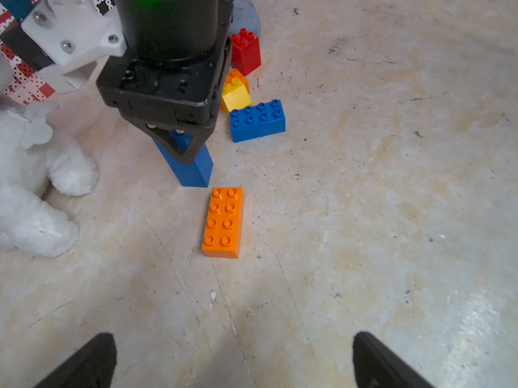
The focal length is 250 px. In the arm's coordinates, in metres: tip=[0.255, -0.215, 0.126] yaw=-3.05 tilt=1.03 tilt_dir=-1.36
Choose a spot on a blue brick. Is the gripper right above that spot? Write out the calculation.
Blue brick: at (260, 121)
Spot straight below the gripper: (262, 357)
Gap right in the picture ≈ 0.016 m
Gap up in the picture ≈ 0.220 m
Picture right, in the arm's axes = (cos(yaw), sin(yaw)) = (cos(-3.05), sin(-3.05)) = (-0.996, -0.091)
Picture up, in the arm's axes = (-sin(yaw), cos(yaw)) = (0.091, -0.996)
Move = gap right × picture right + gap up × picture up = 0.016 × (-0.996, -0.091) + 0.220 × (0.091, -0.996) = (0.004, -0.221) m
Goal = tip + move = (0.255, -0.215) + (0.004, -0.221) = (0.259, -0.436) m
Distance to move = √(0.004² + (-0.221)²) = 0.221 m
Lined up (within 0.02 m)? 0.221 ≥ 0.02, so no
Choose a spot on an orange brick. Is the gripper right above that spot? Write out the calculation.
Orange brick: at (225, 211)
Spot straight below the gripper: (262, 357)
Gap right in the picture ≈ -0.025 m
Gap up in the picture ≈ 0.114 m
Picture right, in the arm's axes = (cos(yaw), sin(yaw)) = (cos(-3.05), sin(-3.05)) = (-0.996, -0.091)
Picture up, in the arm's axes = (-sin(yaw), cos(yaw)) = (0.091, -0.996)
Move = gap right × picture right + gap up × picture up = -0.025 × (-0.996, -0.091) + 0.114 × (0.091, -0.996) = (0.035, -0.111) m
Goal = tip + move = (0.255, -0.215) + (0.035, -0.111) = (0.290, -0.326) m
Distance to move = √(0.035² + (-0.111)²) = 0.116 m
Lined up (within 0.02 m)? 0.116 ≥ 0.02, so no
